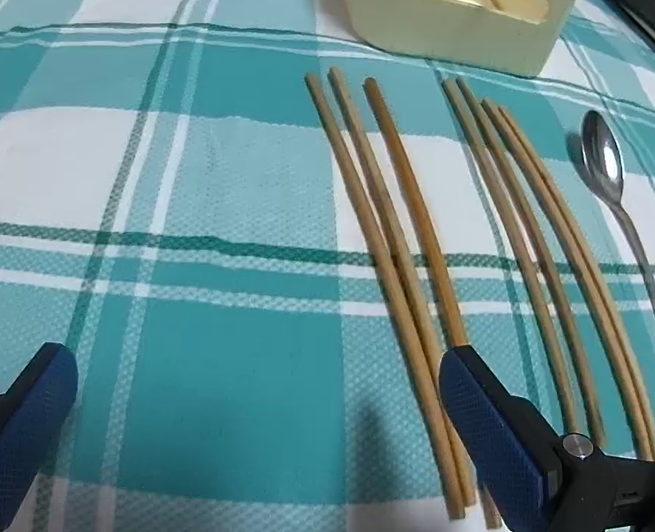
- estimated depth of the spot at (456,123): 24 cm
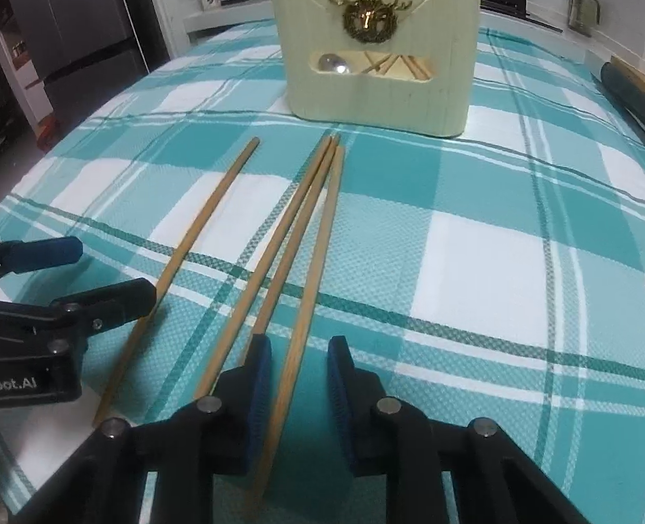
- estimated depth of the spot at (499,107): 26 cm
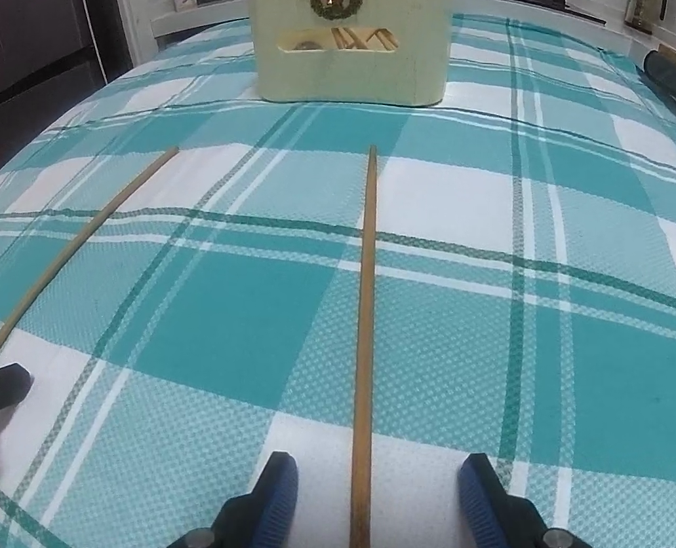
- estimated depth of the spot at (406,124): 27 cm
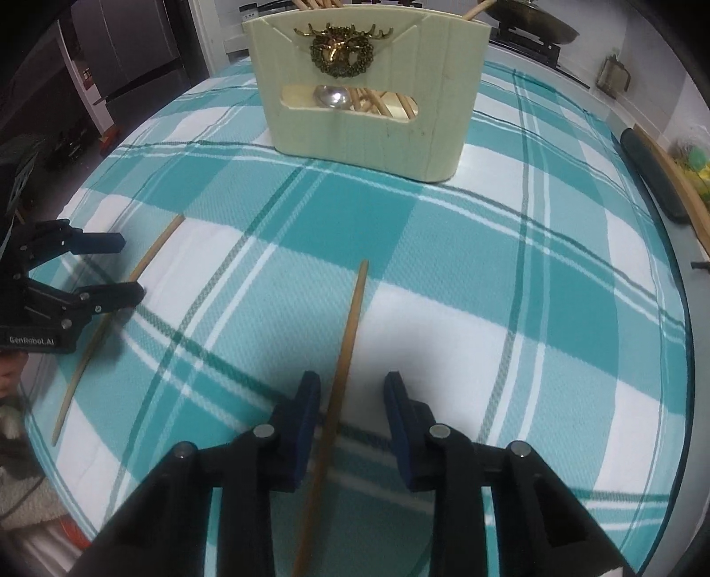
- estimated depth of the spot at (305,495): 10 cm
